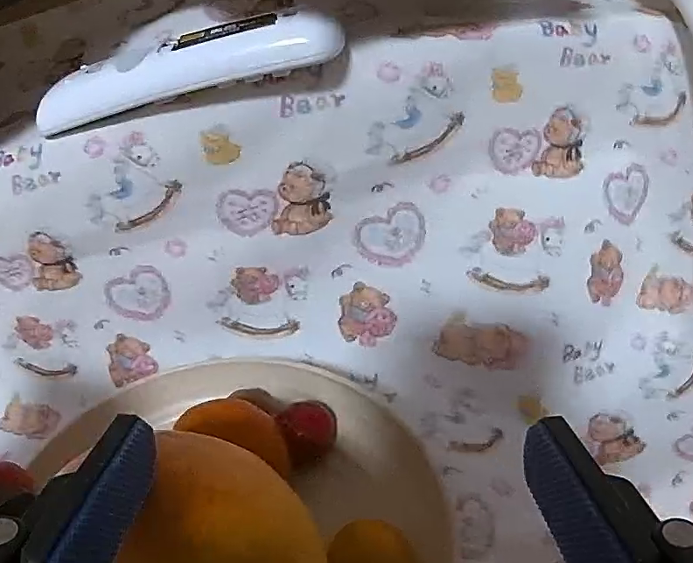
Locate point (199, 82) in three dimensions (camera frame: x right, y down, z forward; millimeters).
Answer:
(-58, -78, 197)

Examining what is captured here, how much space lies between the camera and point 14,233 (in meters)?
0.23

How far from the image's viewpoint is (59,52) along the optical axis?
0.934ft

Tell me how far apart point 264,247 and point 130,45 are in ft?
0.50

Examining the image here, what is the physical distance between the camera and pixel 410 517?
0.18 metres

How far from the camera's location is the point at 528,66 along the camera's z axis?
0.22 metres

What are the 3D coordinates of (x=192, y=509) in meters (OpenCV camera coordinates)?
(-0.036, 0.053, 0.114)

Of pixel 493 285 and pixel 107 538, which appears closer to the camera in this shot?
pixel 107 538

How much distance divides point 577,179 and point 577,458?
19.8 cm

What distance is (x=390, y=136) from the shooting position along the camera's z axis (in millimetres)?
233

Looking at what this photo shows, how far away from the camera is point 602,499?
0.08 m

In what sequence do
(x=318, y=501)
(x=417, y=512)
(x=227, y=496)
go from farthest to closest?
(x=318, y=501)
(x=417, y=512)
(x=227, y=496)

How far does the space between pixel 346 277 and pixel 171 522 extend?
0.18 meters

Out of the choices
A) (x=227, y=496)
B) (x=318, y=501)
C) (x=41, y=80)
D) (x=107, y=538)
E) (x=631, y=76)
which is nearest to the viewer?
(x=107, y=538)

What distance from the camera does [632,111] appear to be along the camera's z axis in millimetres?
239

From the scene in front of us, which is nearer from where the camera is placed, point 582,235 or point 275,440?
point 275,440

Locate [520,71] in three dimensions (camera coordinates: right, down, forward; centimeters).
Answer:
(8.0, -9.6, 22.4)

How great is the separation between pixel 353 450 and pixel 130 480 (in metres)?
0.13

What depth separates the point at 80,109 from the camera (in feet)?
0.67

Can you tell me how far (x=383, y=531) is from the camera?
0.17 metres

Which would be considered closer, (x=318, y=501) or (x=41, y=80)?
(x=318, y=501)

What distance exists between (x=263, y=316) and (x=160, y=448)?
15.4 cm

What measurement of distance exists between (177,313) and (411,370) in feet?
0.41
